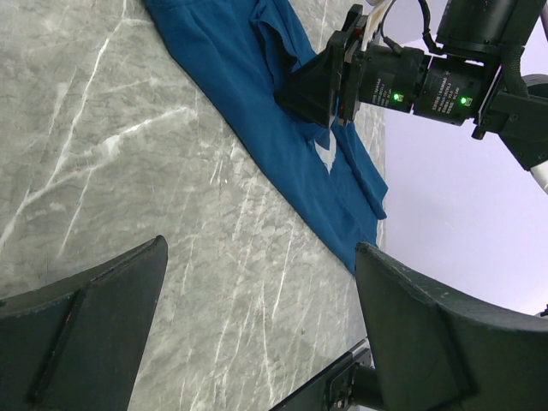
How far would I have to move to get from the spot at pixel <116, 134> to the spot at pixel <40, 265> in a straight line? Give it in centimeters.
In the real scene, the spot at pixel <116, 134> and the spot at pixel <40, 265> are separated by 9.9 centimeters, point to point.

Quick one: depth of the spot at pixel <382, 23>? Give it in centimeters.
The depth of the spot at pixel <382, 23> is 31.8 centimeters.

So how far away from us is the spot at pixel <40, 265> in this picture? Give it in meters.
The estimated depth of the spot at pixel <40, 265> from the camera is 0.193 meters.

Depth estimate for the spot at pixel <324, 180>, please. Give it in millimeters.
Looking through the camera, the spot at pixel <324, 180> is about 510 millimeters away.

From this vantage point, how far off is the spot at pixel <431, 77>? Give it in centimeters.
The camera sees the spot at pixel <431, 77> at a depth of 30.6 centimeters.

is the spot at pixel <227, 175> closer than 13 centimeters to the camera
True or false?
false

